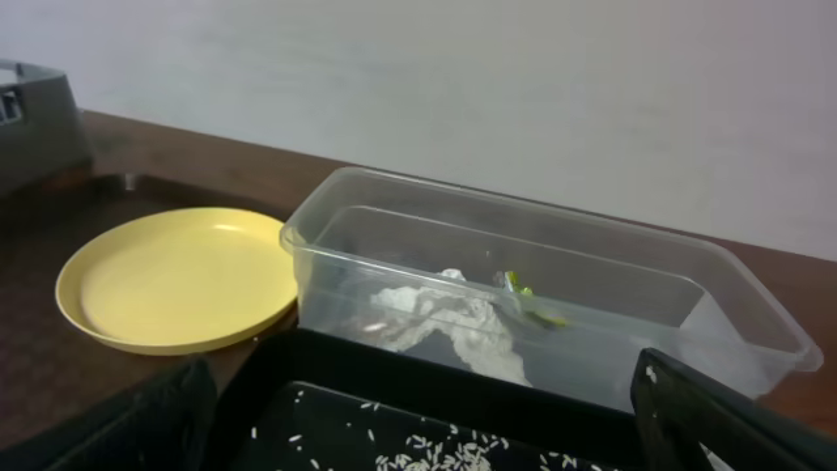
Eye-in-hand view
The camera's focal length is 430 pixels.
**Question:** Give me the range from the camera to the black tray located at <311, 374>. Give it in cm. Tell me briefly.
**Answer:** Depth: 28.0 cm.

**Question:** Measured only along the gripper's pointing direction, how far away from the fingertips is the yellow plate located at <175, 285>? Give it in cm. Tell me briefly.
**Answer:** Around 22.3 cm forward.

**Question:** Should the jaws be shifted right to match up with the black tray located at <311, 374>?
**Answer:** no

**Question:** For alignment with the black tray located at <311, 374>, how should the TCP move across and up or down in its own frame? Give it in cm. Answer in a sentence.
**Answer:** The sideways and vertical offset from the gripper's axis to the black tray located at <311, 374> is 6.9 cm left and 13.0 cm down.

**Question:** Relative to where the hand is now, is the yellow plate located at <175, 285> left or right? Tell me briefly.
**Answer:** Confirmed: left.

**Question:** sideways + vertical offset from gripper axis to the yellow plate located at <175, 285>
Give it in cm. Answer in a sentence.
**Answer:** Move the gripper 19.7 cm left and 11.1 cm down.

